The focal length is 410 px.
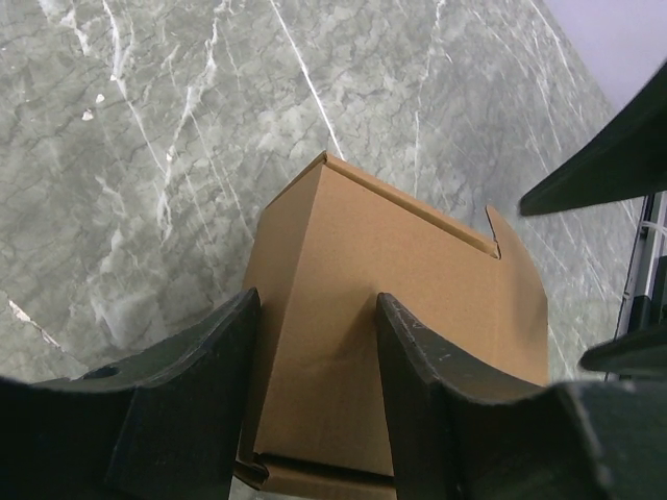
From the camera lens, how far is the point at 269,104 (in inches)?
8.84

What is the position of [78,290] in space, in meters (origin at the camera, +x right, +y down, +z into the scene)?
(-0.096, 0.014, 0.153)

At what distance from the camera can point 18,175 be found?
0.502 ft

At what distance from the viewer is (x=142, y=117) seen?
18.4 cm

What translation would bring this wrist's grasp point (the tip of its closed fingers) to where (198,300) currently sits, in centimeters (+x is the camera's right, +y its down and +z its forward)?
(-5.2, 0.3, 2.7)

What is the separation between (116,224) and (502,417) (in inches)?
6.52

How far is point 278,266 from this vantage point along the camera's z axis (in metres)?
0.151

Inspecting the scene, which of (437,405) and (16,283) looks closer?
(437,405)

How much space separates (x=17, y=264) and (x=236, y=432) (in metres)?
0.102

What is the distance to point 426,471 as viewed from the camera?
0.233ft

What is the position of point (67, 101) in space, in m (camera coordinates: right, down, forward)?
(-0.111, -0.063, 0.169)

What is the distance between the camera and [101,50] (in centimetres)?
18.3

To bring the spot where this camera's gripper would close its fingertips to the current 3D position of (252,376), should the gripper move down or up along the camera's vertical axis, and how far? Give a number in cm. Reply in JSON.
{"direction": "down", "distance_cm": 2.3}

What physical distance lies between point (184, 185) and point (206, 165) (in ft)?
0.053

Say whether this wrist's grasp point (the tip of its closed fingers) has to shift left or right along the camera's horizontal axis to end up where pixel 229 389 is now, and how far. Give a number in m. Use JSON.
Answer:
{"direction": "left", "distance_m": 0.022}

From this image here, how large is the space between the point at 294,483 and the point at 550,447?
99 mm

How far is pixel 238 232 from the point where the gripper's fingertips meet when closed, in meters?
0.065

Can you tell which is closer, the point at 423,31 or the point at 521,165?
the point at 423,31

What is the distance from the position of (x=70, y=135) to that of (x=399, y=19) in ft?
0.838

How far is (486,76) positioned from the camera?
36.1 cm

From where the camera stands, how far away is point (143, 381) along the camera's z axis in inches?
2.66

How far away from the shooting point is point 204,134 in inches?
7.83

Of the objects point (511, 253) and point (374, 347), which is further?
point (511, 253)

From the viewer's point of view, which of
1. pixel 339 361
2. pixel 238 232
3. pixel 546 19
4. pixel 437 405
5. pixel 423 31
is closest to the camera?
pixel 437 405

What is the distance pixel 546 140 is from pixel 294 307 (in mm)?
361

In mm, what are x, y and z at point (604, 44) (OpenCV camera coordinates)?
(347, -265, 514)

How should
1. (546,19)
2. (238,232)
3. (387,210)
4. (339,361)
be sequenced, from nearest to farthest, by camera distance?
1. (339,361)
2. (387,210)
3. (238,232)
4. (546,19)
